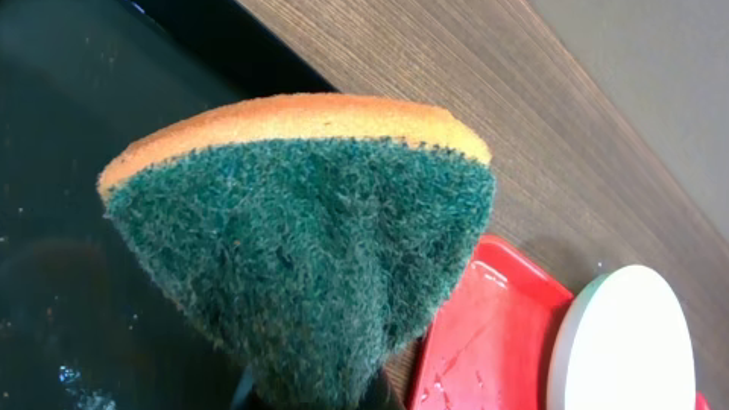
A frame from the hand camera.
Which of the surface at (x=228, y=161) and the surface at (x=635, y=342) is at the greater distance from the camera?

the surface at (x=635, y=342)

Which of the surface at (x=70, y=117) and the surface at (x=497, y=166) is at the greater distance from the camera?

the surface at (x=497, y=166)

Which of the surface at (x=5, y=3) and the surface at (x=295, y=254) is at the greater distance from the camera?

the surface at (x=5, y=3)

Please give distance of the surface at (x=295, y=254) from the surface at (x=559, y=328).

approx. 14.0 inches

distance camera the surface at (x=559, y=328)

approx. 14.7 inches

